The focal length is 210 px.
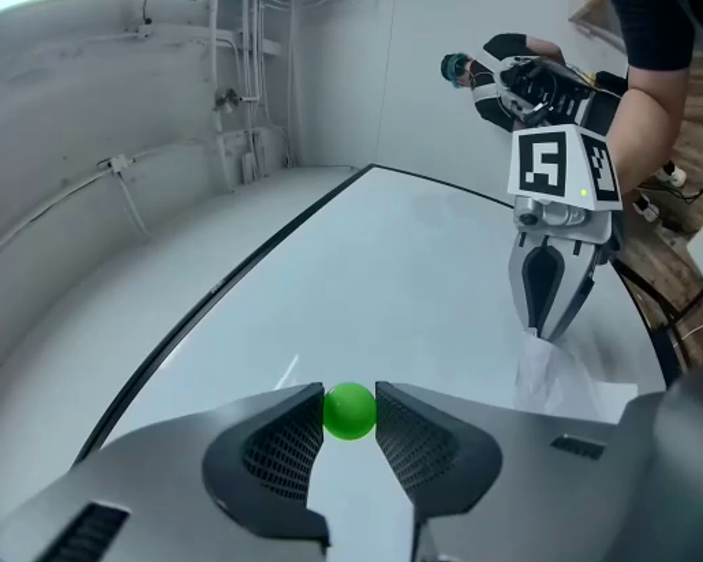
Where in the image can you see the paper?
(550, 378)

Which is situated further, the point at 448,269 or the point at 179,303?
the point at 179,303

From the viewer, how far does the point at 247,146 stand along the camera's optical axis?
150.5 cm

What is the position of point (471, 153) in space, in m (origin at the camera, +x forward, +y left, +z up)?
(1.515, -1.069, 1.130)

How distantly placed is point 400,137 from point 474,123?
0.67 metres

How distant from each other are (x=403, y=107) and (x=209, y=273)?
78.12 inches

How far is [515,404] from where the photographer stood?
0.16m

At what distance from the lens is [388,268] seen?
281 mm

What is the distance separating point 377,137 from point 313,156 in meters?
0.74

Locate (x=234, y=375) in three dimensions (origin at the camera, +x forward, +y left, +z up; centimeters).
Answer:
(16.2, 10.6, -8.6)

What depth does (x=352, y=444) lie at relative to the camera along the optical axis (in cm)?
13.9

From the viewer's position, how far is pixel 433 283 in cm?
26.8

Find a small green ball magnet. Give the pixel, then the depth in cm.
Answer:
(348, 412), 10.0 cm

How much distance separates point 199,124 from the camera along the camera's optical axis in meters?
1.08

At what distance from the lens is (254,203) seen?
4.409ft

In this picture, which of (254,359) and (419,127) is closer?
(254,359)

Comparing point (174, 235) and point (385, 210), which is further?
point (174, 235)

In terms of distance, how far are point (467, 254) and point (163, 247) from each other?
1.42 meters

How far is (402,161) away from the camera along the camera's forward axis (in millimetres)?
1801
